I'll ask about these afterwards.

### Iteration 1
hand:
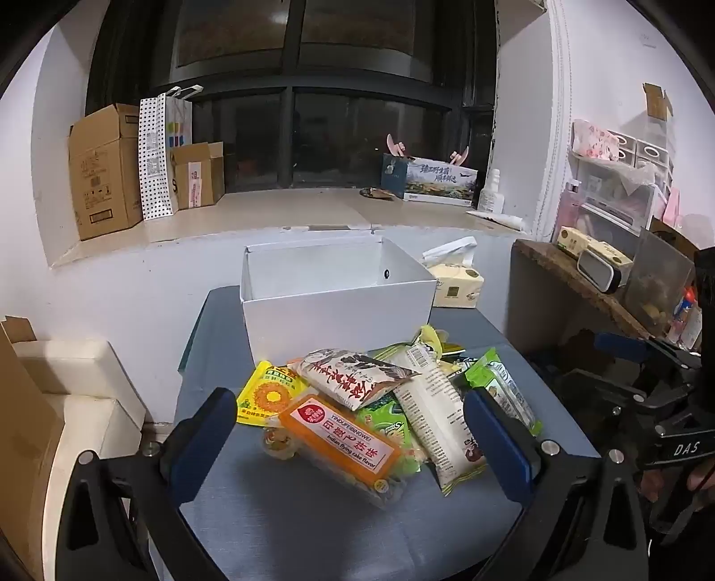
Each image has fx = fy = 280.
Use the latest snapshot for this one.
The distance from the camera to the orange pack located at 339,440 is 25.5 cm.

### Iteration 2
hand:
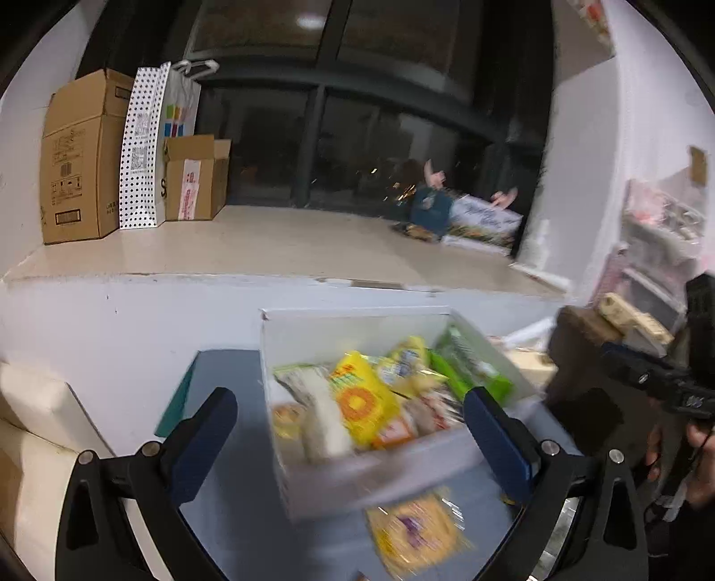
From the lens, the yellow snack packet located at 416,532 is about 19.6 cm away.
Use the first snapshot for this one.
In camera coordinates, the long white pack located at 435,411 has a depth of 27.1 cm.
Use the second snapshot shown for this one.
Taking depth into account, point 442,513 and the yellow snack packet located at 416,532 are 3.7 cm apart.

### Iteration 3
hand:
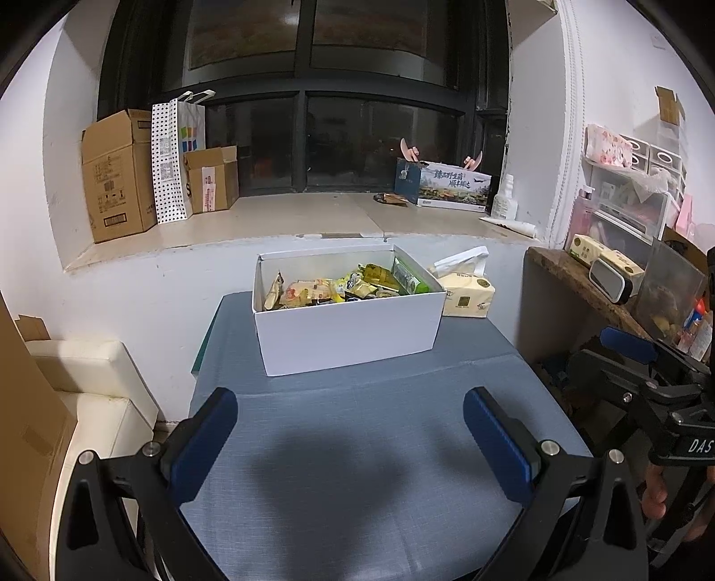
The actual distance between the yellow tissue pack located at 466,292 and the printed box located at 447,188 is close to 53.8 cm.
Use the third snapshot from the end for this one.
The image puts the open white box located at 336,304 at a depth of 36.8 cm.
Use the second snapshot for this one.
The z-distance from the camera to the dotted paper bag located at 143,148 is 39.3 cm.
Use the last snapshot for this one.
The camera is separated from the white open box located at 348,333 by 39.6 cm.
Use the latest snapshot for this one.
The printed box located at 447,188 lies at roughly 87.1 cm from the camera.
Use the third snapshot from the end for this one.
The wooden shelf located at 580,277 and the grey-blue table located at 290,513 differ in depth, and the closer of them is the grey-blue table.
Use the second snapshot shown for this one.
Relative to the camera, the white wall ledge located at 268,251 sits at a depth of 46.0 cm.
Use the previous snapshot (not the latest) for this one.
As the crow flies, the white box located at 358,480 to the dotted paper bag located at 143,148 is 70.5 cm.
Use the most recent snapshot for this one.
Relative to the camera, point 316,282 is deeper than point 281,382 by 12.2 cm.
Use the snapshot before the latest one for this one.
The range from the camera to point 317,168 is 81.8 cm.
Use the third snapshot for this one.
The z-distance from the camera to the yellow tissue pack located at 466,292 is 52.6 cm.
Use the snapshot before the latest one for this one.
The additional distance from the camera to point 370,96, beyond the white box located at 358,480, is 50.5 cm.
